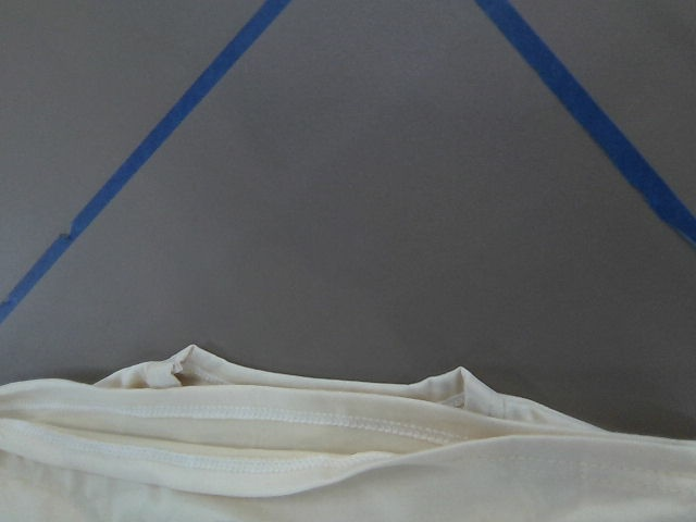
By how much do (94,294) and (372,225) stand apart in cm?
18.4

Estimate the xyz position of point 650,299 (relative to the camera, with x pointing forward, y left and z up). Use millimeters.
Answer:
(206, -124, -17)

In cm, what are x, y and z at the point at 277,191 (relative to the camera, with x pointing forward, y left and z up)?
(26.2, 3.7, 3.5)

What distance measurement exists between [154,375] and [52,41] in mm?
212

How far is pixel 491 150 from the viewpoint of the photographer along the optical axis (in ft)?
0.732

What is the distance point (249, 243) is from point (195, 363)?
0.256 feet

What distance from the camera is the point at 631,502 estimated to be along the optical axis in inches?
8.08

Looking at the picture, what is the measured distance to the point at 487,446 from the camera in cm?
22.3

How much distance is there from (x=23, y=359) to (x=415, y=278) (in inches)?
10.79

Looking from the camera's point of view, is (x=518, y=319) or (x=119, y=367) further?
(x=119, y=367)

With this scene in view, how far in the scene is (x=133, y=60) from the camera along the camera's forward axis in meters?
0.286

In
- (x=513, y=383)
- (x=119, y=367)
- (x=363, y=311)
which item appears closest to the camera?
(x=513, y=383)

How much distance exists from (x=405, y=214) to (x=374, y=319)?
53 millimetres

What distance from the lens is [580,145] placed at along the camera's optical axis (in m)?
0.210

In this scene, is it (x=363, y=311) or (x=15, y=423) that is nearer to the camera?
(x=363, y=311)

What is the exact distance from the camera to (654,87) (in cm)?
19.9

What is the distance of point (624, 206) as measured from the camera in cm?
20.6

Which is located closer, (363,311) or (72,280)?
(363,311)

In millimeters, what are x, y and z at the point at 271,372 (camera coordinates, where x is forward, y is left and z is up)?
(271, 42, -61)

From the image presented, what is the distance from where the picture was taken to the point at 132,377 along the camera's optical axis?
0.302 meters

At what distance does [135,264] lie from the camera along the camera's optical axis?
296mm

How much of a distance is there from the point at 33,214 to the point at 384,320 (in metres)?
0.239

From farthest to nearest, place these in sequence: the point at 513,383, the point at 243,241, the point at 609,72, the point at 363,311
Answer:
the point at 243,241 → the point at 363,311 → the point at 513,383 → the point at 609,72
